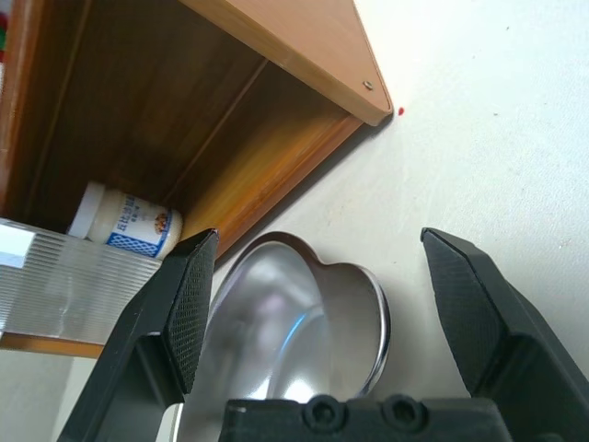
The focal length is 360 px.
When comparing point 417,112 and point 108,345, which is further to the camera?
point 417,112

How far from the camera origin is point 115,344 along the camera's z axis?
0.218 ft

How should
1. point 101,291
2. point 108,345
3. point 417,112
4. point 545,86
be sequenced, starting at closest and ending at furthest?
1. point 108,345
2. point 545,86
3. point 417,112
4. point 101,291

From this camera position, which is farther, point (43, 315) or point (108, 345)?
point (43, 315)

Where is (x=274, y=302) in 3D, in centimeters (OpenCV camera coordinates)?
(-0.8, 4.3, 19.2)

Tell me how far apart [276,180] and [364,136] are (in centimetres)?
6.3

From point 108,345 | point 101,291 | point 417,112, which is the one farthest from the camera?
point 101,291

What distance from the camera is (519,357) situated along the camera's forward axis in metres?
0.070

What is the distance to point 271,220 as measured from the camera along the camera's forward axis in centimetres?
26.1

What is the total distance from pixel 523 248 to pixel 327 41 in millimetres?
134

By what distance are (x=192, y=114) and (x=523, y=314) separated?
33.3cm

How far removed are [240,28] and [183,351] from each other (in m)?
0.129

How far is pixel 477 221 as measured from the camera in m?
0.134

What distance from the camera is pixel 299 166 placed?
22.1cm

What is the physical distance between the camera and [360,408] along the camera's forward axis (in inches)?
2.49

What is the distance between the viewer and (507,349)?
70 mm

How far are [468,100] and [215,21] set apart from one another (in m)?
0.110

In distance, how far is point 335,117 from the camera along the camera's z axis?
0.200 meters

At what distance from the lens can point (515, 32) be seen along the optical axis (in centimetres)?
14.6

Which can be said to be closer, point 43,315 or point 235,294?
point 235,294

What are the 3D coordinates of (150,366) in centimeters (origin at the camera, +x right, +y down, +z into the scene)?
(-2.7, 2.8, 7.0)

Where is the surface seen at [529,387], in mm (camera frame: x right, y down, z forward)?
(46, 32, 68)

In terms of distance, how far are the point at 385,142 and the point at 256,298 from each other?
0.107 metres
